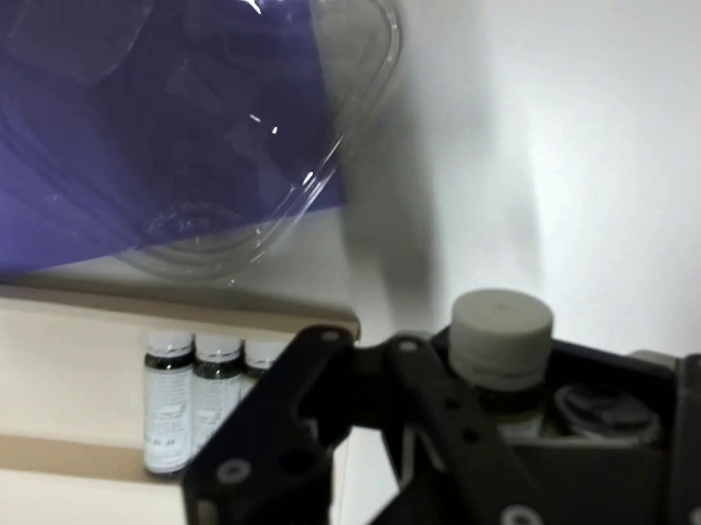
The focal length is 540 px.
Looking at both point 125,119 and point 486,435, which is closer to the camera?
point 486,435

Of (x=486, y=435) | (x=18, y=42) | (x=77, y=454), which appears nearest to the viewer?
(x=486, y=435)

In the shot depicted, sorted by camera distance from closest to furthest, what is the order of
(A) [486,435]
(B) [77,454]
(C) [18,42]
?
(A) [486,435], (C) [18,42], (B) [77,454]

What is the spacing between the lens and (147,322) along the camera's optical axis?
0.860ft

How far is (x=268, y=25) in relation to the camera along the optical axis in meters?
0.25

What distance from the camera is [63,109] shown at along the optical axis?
0.865 ft

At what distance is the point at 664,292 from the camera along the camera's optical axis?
25.8 cm

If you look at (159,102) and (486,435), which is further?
(159,102)

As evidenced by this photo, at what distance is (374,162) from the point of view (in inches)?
10.11

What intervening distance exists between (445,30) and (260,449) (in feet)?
0.69

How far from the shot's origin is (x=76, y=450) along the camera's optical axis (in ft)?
0.97

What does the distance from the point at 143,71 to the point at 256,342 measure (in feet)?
0.45

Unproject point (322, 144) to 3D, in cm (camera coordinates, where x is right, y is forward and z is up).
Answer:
(-1.3, 25.7, 5.7)

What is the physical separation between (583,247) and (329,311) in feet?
0.43

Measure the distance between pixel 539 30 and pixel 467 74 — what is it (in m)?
0.04

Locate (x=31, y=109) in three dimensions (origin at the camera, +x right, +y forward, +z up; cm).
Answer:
(-15.0, 26.5, 7.2)

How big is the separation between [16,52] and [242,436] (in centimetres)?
24.8

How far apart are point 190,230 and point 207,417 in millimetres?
93

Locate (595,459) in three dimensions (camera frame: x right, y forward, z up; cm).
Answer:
(4.2, 8.8, -3.3)

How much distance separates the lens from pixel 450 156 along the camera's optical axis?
0.830ft

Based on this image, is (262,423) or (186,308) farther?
(186,308)

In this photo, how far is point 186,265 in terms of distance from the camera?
27.6 centimetres

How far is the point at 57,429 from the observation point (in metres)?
0.30
